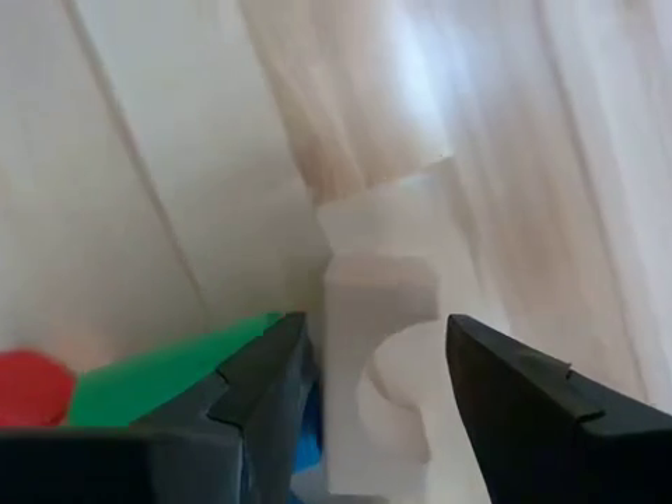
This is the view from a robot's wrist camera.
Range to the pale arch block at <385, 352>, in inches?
I'd say 4.7 in.
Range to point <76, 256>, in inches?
I'd say 5.7 in.
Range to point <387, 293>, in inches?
I'd say 4.6 in.
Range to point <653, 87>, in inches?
I'd say 5.0 in.
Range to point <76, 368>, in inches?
I'd say 6.0 in.
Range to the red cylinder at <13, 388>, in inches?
I'd say 5.2 in.
